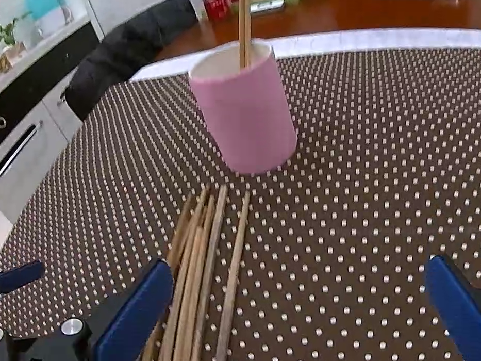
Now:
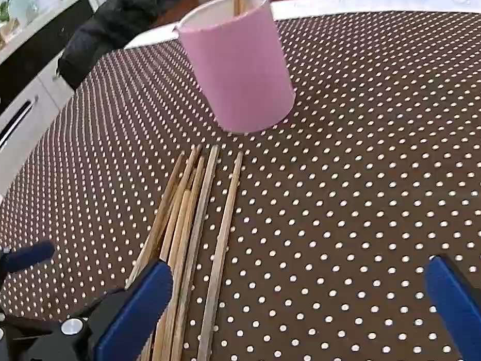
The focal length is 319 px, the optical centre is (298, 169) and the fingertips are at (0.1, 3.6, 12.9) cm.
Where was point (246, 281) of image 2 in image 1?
[256, 311]
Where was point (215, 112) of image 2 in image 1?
[222, 152]
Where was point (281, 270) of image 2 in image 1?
[287, 301]
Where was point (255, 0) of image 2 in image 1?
[260, 49]
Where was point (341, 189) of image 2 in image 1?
[340, 228]
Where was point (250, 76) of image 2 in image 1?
[256, 122]
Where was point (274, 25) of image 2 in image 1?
[276, 65]
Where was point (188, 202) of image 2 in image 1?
[201, 238]
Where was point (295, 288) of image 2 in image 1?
[300, 317]
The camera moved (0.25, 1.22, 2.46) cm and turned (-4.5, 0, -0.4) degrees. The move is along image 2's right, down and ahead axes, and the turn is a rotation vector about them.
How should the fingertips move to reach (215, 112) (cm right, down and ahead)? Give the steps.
Same point in image 1: (222, 152)
Lens distortion: too large to triangulate
Estimated depth ≈ 28.7 cm
Right of the camera ≈ -7.8 cm
Down from the camera ≈ -5.3 cm
From the fingertips = (right, down, depth) - fingertips = (-7.8, -5.3, 28.7) - (0.1, 3.6, 12.9) = (-7.9, -8.9, 15.8) cm
Between the fingers? no
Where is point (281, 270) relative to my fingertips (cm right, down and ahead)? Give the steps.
Same point in image 1: (287, 301)
Lens distortion: small
Without the rotation = (287, 301) rotated by (4.5, 0, 0.4) degrees = (287, 272)
Disparity in x = 287 - 281 = 6 px, too small to triangulate
Estimated depth ≈ 19.4 cm
Right of the camera ≈ -1.1 cm
Down from the camera ≈ 6.4 cm
From the fingertips = (right, down, depth) - fingertips = (-1.1, 6.4, 19.4) - (0.1, 3.6, 12.9) = (-1.2, 2.8, 6.5) cm
Between the fingers? no
